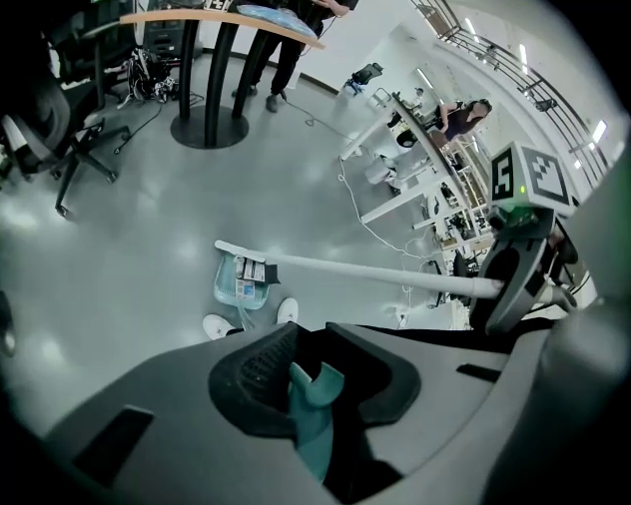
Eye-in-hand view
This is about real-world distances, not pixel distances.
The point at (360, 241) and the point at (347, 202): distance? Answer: around 36.1 centimetres
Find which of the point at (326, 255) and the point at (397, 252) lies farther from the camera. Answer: the point at (397, 252)
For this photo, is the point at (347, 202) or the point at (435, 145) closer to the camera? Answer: the point at (435, 145)
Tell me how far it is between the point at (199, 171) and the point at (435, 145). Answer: around 149.3 centimetres
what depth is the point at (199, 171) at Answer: around 68.2 centimetres
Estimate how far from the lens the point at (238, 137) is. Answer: around 85.5 centimetres
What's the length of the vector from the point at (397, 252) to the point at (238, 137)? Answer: around 176.5 centimetres
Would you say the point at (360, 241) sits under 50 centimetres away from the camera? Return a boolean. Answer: false
